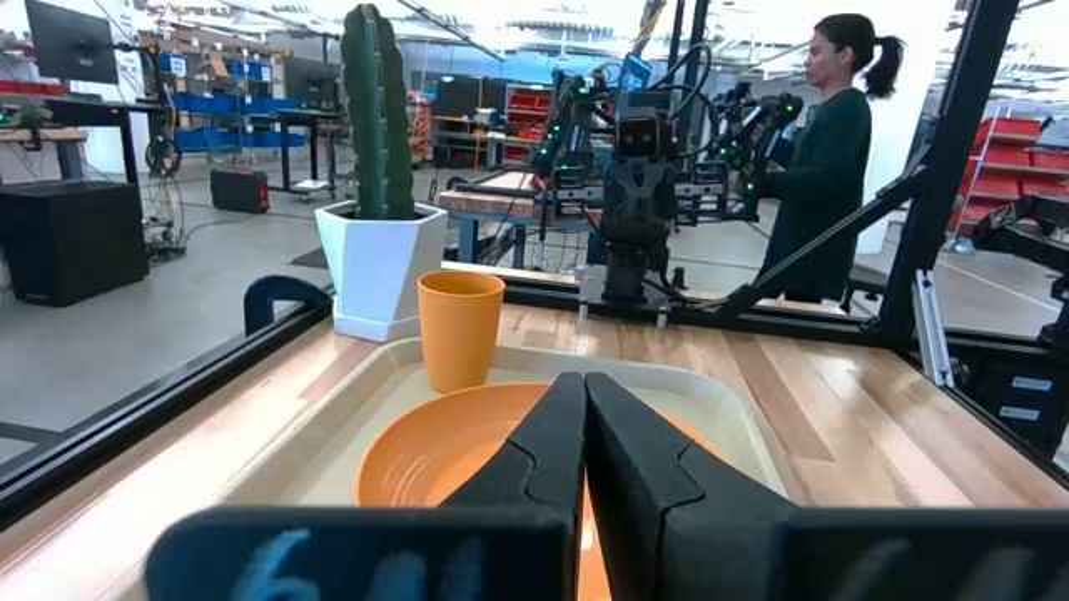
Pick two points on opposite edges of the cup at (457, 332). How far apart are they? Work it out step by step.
Physical span ≈ 6.7 cm
Edges: (421, 332), (496, 332)
Span in pixels = 496 − 421 = 75 px
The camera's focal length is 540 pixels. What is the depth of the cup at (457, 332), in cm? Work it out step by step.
Distance = focal length × physical span / span in pixels = 540 × 6.7 / 75 = 48.2 cm
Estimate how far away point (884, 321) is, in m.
0.715
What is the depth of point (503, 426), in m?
0.447
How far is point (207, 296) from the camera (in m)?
3.117
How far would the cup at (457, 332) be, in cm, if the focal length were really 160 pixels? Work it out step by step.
Distance = focal length × physical span / span in pixels = 160 × 6.7 / 75 = 14.3 cm
